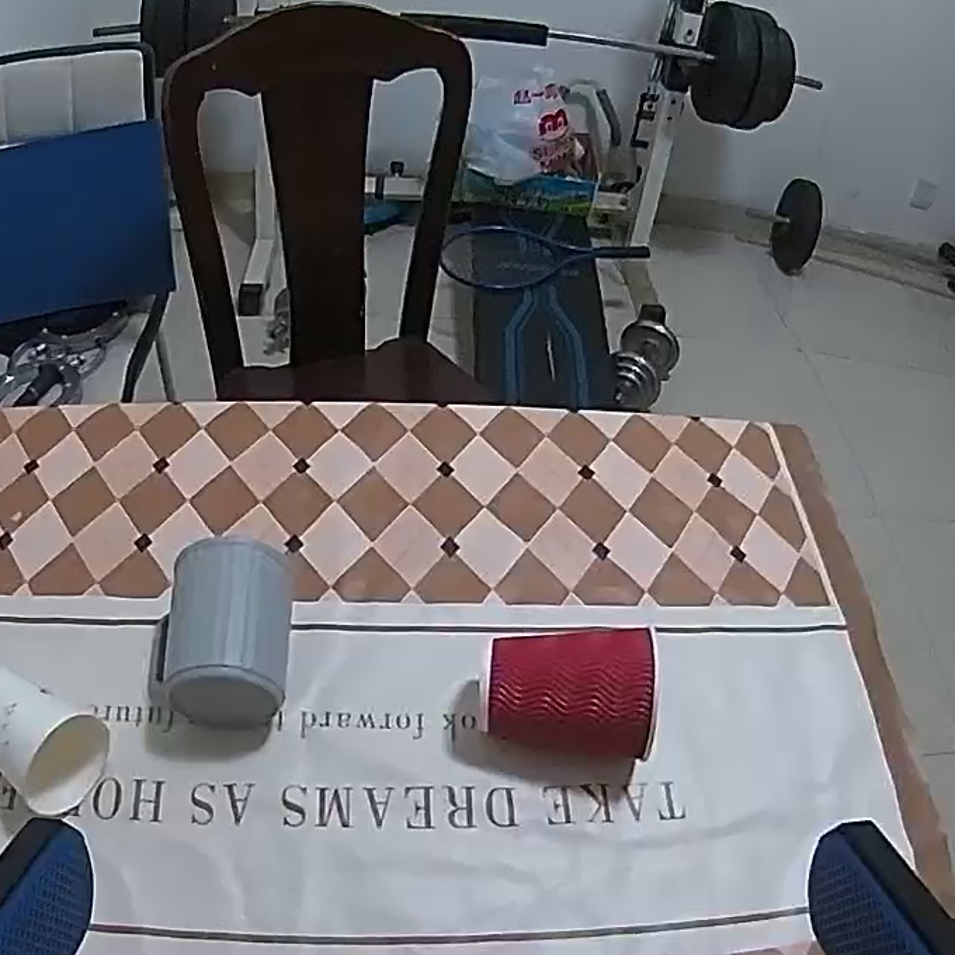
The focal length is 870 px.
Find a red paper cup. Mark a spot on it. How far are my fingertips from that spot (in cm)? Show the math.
Where the fingertips would meet: pixel (456, 818), depth ≈ 12.9 cm
Red paper cup: pixel (576, 694), depth ≈ 52.4 cm
Ahead = object depth - fingertip depth = 52.4 - 12.9 = 39.5 cm
Right of the fingertips ≈ 7.7 cm
Down from the fingertips ≈ 3.3 cm
Straight-line distance = sqrt(ahead^2 + right^2 + down^2) = sqrt(39.5^2 + 7.7^2 + 3.3^2) = 40.4 cm
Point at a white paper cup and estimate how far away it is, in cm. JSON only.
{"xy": [45, 745], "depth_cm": 48.8}
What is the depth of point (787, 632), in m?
0.646
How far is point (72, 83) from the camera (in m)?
1.130
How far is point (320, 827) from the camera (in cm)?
52.5
